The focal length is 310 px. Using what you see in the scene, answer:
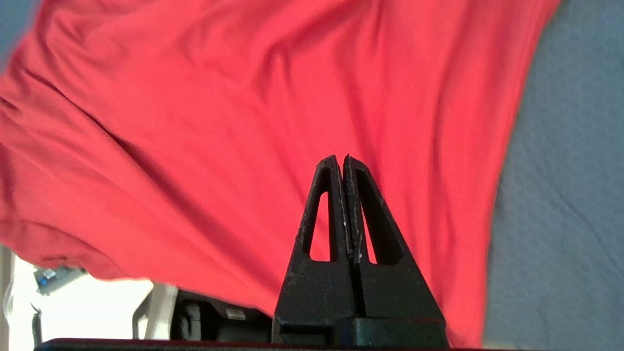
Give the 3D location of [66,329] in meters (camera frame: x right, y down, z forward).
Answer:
(-0.939, 0.577, 1.173)

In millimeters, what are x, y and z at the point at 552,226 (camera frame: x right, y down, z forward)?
(166, 34, 216)

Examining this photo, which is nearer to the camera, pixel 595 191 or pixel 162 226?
pixel 595 191

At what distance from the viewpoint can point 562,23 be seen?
19.8 cm

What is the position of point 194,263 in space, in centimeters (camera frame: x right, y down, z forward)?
(-11.8, 8.5, 30.7)

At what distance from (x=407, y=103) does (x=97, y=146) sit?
300mm

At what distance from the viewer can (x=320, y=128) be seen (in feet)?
0.79

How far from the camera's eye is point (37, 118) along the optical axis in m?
0.34

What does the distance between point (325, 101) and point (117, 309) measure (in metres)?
1.21

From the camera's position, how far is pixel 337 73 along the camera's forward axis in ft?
0.77

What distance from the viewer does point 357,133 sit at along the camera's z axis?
0.768 feet

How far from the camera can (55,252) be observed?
377 millimetres

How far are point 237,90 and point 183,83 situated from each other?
55 mm

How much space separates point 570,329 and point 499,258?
0.07 m

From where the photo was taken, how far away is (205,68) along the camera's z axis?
0.872 feet

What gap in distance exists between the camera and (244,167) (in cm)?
26.9

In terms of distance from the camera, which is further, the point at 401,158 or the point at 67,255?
the point at 67,255

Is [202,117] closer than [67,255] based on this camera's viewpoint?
Yes

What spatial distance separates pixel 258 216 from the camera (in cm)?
26.9

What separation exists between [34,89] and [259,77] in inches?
10.69

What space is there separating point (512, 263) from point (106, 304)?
51.20 inches
